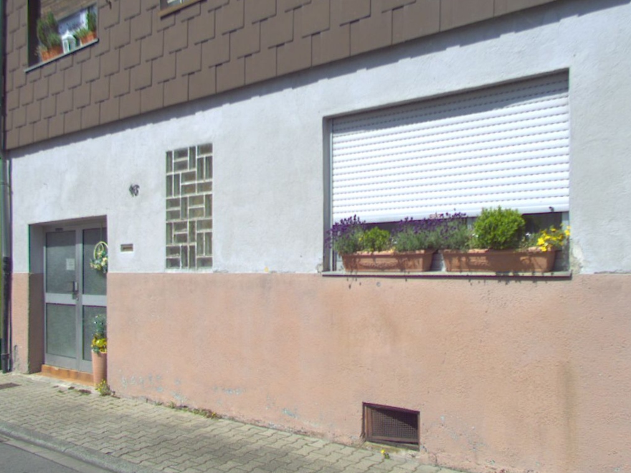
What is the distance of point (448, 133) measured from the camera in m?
4.77

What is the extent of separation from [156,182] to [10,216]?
11.0 ft

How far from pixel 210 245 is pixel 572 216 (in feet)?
11.1

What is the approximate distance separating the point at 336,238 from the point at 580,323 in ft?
6.57

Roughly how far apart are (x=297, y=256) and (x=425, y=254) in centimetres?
124

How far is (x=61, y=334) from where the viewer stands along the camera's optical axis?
876 cm

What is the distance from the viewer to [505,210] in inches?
176

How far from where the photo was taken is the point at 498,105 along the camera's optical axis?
4.56 meters

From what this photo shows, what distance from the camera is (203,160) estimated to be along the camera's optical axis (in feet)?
21.0

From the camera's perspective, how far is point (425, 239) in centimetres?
469

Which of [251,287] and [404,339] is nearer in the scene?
[404,339]

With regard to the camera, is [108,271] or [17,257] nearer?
[108,271]

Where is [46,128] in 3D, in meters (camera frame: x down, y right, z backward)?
(-1.38, -3.52, -8.00)

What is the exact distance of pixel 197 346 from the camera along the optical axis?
6.15 meters

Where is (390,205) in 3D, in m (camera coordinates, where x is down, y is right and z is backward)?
(-0.24, 0.60, -5.02)

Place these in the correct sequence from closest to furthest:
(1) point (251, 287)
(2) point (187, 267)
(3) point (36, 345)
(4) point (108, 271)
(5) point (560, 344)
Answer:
1. (5) point (560, 344)
2. (1) point (251, 287)
3. (2) point (187, 267)
4. (4) point (108, 271)
5. (3) point (36, 345)

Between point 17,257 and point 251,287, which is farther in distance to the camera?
point 17,257

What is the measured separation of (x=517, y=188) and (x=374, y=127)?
1303mm

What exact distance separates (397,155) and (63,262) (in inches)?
219

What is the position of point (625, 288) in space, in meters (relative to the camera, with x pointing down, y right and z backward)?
(0.31, 1.88, -3.90)

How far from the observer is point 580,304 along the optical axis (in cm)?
403

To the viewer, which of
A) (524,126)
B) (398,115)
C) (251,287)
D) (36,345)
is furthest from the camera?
(36,345)

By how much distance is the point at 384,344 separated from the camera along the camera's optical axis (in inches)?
191
